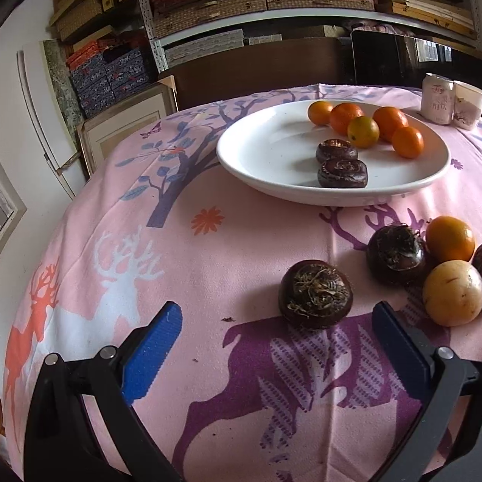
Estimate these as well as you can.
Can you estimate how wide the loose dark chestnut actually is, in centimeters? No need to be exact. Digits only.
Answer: 4
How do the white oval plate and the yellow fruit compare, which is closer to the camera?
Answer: yellow fruit
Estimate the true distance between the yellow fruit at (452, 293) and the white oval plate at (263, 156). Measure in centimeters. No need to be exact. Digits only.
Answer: 23
